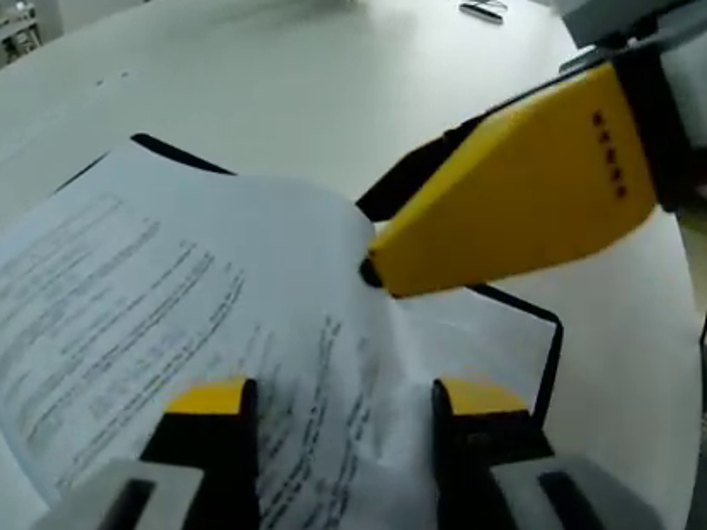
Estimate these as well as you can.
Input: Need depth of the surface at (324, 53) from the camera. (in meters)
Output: 0.363m.
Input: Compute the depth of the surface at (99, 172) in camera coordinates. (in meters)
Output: 0.198m.
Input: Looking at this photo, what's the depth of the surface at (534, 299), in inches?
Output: 6.7in.
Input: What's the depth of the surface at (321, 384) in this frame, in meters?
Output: 0.128m.
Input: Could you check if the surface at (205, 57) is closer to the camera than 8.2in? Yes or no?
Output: No.
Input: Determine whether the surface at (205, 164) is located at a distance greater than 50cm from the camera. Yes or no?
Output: No.
